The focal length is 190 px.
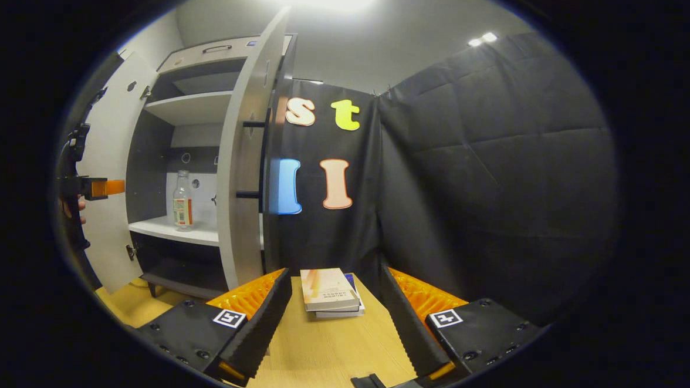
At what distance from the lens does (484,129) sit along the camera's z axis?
506 mm

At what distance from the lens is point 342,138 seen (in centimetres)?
104.9

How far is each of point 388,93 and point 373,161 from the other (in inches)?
22.34

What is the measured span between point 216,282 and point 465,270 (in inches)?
36.75

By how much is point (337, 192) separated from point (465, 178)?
25.02 inches

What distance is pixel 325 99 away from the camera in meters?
1.048

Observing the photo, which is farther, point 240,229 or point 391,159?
point 391,159

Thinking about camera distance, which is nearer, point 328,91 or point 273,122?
point 273,122

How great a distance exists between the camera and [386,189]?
1018 millimetres

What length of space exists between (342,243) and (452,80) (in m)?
1.125

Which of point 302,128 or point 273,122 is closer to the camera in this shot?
point 273,122

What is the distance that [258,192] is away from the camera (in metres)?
0.197

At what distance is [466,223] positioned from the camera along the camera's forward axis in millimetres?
596

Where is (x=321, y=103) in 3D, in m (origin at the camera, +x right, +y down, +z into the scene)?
(-0.140, -0.650, 1.031)

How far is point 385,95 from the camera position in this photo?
109.7 cm

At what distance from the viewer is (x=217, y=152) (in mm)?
561

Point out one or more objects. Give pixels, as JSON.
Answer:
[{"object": "wooden table", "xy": [324, 351]}]

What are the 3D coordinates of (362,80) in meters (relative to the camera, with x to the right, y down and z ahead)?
(0.152, -1.003, 1.192)
